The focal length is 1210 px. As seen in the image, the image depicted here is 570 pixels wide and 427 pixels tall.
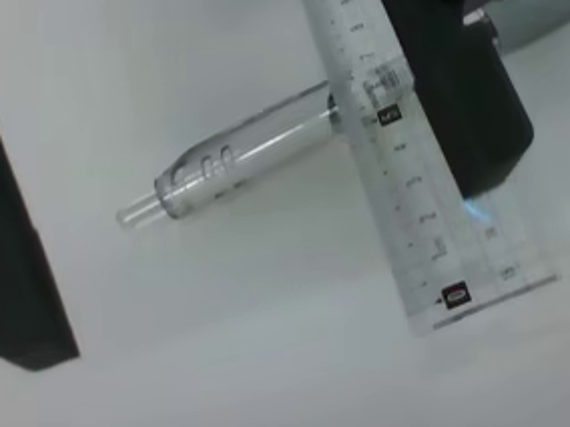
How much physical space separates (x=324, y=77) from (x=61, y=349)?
144mm

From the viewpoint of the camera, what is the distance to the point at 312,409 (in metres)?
0.248

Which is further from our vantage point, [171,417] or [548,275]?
[171,417]

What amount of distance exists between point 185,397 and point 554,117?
99 millimetres

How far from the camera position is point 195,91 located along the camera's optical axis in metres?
0.298

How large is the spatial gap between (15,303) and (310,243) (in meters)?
0.119

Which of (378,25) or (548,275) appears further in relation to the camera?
(378,25)

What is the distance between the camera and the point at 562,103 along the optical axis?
0.861ft

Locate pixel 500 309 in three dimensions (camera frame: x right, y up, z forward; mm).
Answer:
(43, -19, 244)

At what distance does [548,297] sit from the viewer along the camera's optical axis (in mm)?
242

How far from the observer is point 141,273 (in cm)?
27.8

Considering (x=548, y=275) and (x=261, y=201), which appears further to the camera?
(x=261, y=201)

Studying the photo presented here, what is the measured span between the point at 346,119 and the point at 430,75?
102mm

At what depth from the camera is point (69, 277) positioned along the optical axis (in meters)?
0.284

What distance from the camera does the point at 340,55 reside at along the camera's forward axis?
0.913 feet

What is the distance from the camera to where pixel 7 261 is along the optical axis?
0.155m

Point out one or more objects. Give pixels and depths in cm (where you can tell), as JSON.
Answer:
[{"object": "pen", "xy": [290, 133], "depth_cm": 27.4}, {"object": "clear ruler", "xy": [406, 183]}]

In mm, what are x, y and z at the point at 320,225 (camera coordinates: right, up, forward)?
(8, -3, 268)
